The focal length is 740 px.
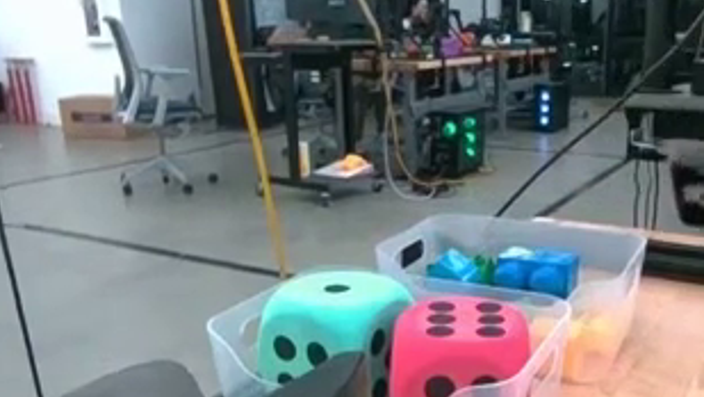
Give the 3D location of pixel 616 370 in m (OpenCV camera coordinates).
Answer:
(0.199, 0.130, 0.527)

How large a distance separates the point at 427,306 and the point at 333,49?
12.810 ft

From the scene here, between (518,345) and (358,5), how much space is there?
4.035m

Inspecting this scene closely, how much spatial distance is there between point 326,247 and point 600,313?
9.526 ft

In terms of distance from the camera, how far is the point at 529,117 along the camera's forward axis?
5.256 meters

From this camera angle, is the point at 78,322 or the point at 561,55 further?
the point at 561,55

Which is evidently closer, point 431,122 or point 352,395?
point 352,395

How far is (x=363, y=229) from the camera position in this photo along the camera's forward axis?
3640 millimetres

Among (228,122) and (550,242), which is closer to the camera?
(550,242)

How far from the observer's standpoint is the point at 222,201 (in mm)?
4317

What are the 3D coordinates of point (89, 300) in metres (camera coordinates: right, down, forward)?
(-0.971, 0.391, 2.991)

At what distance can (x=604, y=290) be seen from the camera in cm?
50.0

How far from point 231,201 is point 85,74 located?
100.47 inches

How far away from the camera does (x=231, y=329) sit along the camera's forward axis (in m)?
0.484

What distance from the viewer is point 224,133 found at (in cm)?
616.0

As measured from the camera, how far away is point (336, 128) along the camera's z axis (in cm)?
463.9

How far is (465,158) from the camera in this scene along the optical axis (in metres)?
4.510

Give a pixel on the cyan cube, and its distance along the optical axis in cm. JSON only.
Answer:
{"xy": [329, 322], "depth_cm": 46.5}
